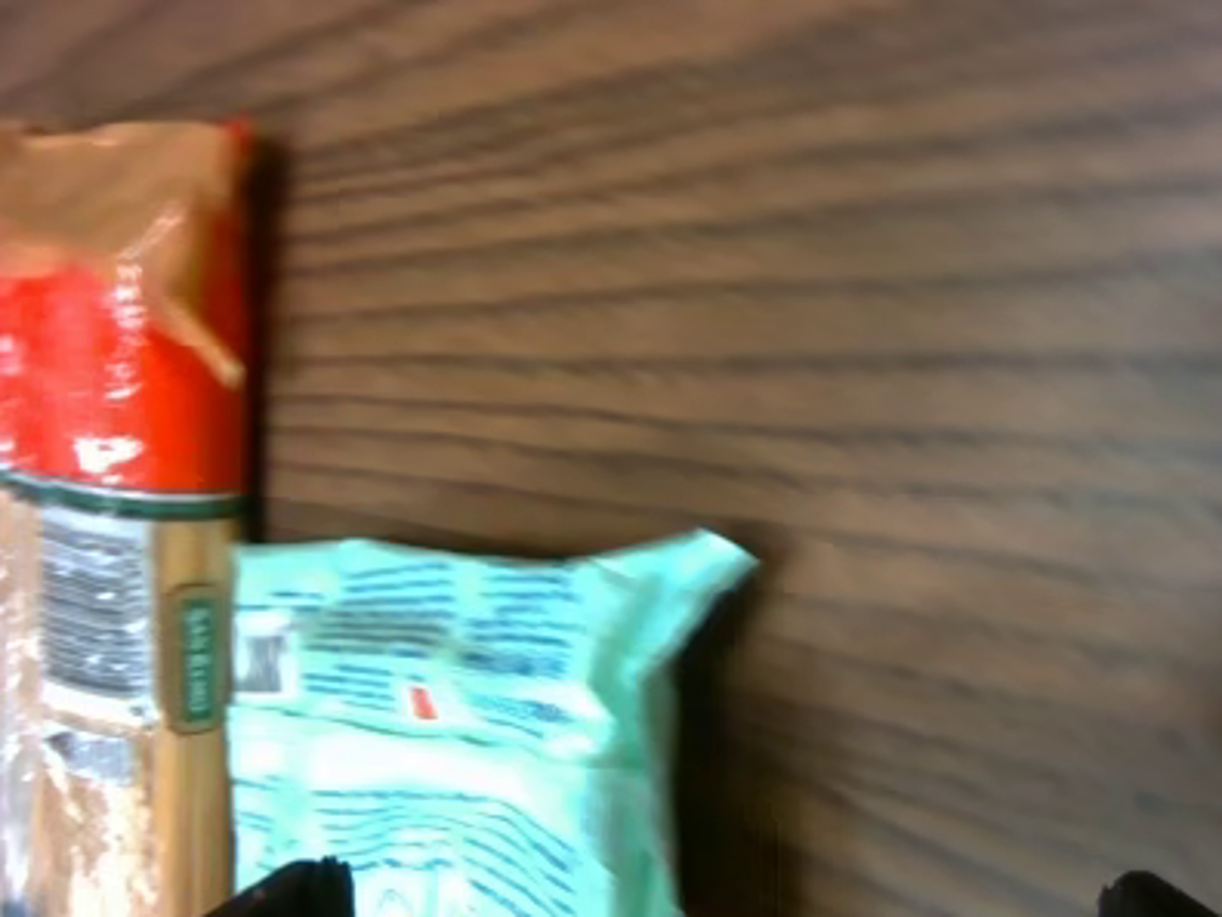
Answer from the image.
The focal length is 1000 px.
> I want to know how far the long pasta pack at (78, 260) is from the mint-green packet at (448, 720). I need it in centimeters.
11.7
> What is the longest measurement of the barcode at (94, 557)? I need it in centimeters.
3.3
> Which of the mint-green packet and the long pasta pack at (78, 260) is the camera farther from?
long pasta pack
